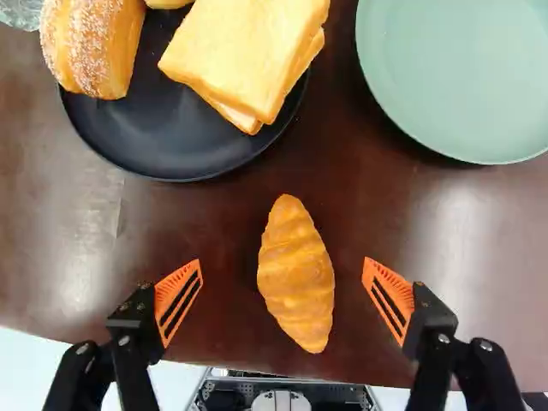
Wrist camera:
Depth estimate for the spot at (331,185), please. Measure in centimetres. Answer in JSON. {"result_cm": 21}
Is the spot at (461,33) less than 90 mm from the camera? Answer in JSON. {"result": false}
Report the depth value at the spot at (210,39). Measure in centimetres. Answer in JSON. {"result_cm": 17}
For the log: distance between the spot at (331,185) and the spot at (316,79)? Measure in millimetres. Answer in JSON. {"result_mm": 111}
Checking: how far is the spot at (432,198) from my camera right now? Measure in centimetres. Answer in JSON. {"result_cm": 21}
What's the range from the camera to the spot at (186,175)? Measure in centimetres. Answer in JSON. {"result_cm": 20}
